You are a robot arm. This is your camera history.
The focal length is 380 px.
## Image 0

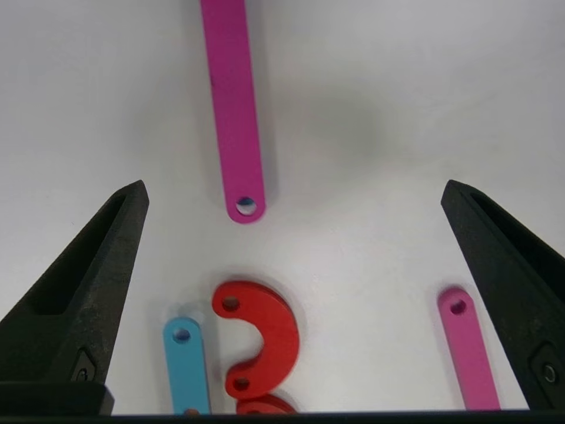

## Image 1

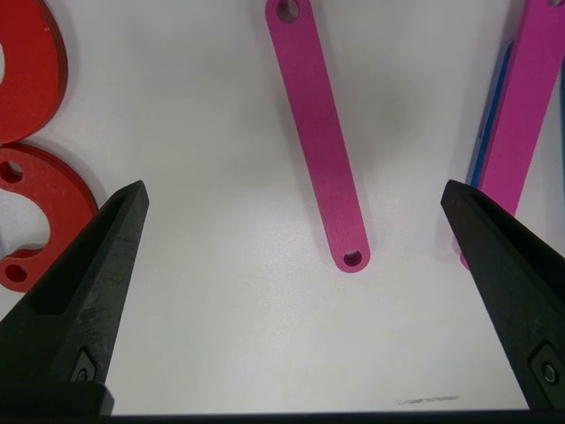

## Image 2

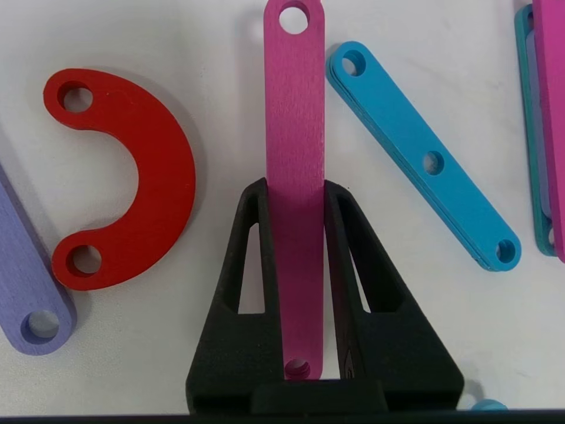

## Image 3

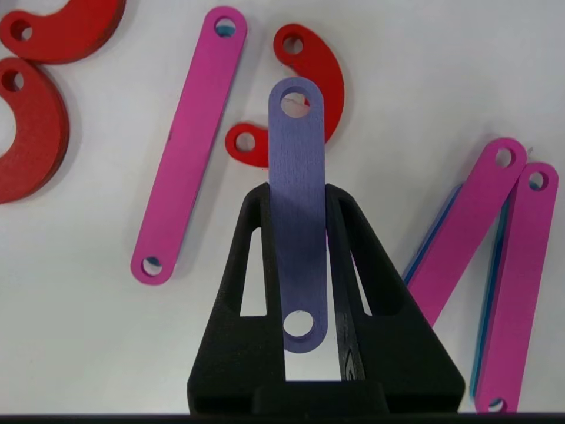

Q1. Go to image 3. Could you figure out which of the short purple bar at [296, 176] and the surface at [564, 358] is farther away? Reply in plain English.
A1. The surface at [564, 358] is further away.

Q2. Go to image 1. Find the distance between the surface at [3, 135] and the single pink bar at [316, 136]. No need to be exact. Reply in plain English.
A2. Around 0.13 meters.

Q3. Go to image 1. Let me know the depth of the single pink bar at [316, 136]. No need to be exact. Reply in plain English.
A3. I'd estimate 0.16 meters.

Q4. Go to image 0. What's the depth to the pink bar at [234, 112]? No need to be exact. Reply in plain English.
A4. The pink bar at [234, 112] sits about 0.18 meters away.

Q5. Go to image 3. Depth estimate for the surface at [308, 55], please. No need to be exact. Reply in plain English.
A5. I'd say 0.18 meters.

